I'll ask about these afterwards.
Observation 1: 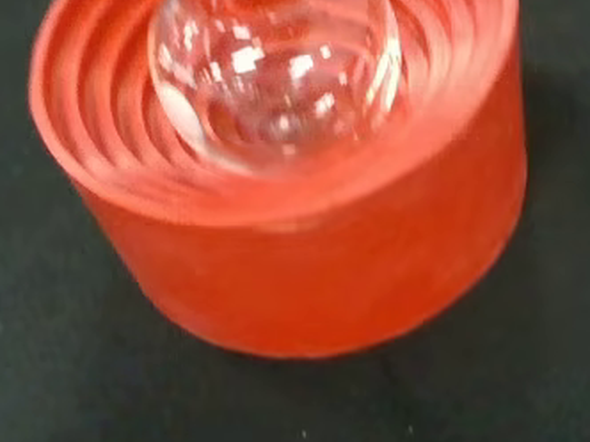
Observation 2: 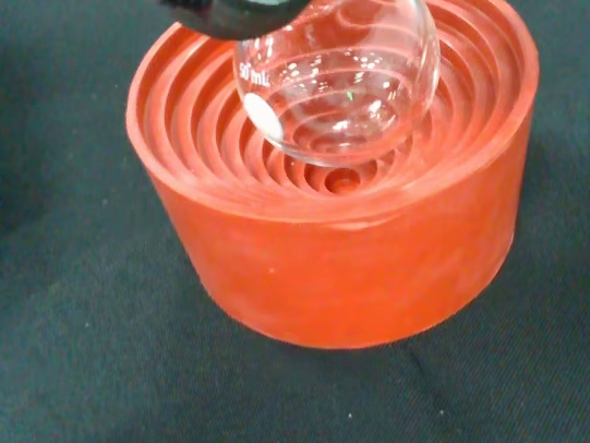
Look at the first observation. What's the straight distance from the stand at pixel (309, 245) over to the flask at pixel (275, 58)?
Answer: 3.7 centimeters
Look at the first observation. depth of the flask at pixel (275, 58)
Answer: 19.9 centimeters
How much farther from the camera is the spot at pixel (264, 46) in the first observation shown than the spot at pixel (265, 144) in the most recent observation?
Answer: 2.9 centimeters
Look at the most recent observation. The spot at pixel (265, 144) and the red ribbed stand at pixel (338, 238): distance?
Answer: 4.8 centimeters
